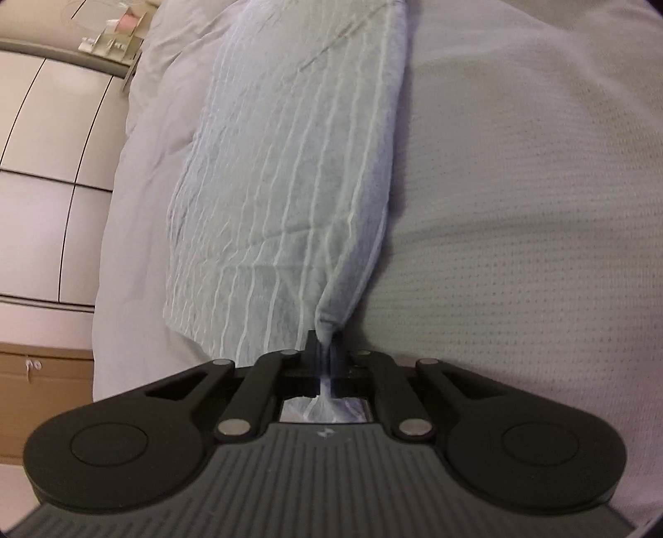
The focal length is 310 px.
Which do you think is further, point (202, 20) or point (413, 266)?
point (202, 20)

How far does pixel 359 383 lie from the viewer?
0.309ft

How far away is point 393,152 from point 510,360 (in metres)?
0.098

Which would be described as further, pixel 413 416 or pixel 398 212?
pixel 398 212

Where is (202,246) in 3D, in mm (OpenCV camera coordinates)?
(-103, -16, 238)

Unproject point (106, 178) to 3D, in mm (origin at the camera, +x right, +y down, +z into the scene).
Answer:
(-1404, -552, 1530)

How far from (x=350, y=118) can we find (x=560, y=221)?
0.362 ft

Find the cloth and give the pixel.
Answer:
(286, 166)

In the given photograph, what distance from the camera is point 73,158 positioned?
1350mm

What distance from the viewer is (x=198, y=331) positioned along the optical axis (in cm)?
22.3

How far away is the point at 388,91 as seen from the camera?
5.03 inches

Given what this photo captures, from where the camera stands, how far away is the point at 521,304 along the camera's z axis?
8.8 cm

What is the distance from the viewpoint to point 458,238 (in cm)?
10.7

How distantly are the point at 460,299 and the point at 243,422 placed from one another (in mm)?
84

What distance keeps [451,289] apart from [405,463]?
0.238 feet

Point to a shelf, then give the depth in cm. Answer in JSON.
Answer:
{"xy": [112, 46], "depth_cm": 125.3}

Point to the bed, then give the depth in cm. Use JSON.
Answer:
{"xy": [518, 207], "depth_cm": 9.0}

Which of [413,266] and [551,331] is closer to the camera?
[551,331]

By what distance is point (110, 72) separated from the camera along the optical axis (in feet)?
4.745

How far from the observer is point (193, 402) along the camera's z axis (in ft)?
0.218
